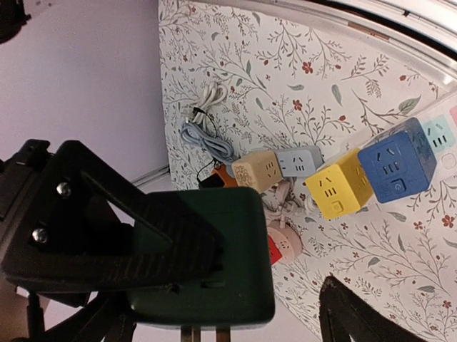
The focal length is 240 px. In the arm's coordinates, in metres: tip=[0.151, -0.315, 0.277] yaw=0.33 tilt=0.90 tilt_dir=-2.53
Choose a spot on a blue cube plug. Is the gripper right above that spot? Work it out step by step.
Blue cube plug: at (398, 163)
Going straight down, the gripper lands at: (227, 293)
Offset right in the picture ≈ 0.017 m
Offset up in the picture ≈ -0.008 m (as if seen from straight overhead; perspective puts the point's pixel above the landing spot)
Picture right, in the arm's axes = (cos(yaw), sin(yaw)) = (cos(0.33), sin(0.33)) = (0.946, 0.324)
Picture up, in the arm's axes = (-sin(yaw), cos(yaw)) = (-0.324, 0.946)
Move = offset right × picture right + offset up × picture up = 0.017 × (0.946, 0.324) + (-0.008) × (-0.324, 0.946) = (0.019, -0.002) m
Goal = tip + move = (0.151, -0.315) + (0.019, -0.002) = (0.170, -0.317) m
Distance to move = √(0.019² + (-0.002)²) = 0.019 m
Lined up (within 0.02 m)? 0.019 < 0.02, so yes
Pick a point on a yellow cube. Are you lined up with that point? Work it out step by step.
Yellow cube: at (340, 188)
Going straight down, the gripper lands at: (227, 293)
Offset right in the picture ≈ -0.029 m (as if seen from straight overhead; perspective puts the point's pixel right of the landing spot)
Offset up in the picture ≈ -0.070 m (as if seen from straight overhead; perspective puts the point's pixel above the landing spot)
Picture right, in the arm's axes = (cos(yaw), sin(yaw)) = (cos(0.33), sin(0.33)) = (0.946, 0.324)
Picture up, in the arm's axes = (-sin(yaw), cos(yaw)) = (-0.324, 0.946)
Move = offset right × picture right + offset up × picture up = -0.029 × (0.946, 0.324) + (-0.070) × (-0.324, 0.946) = (-0.005, -0.076) m
Goal = tip + move = (0.151, -0.315) + (-0.005, -0.076) = (0.146, -0.391) m
Distance to move = √((-0.005)² + (-0.076)²) = 0.076 m
Lined up (within 0.02 m)? 0.076 ≥ 0.02, so no
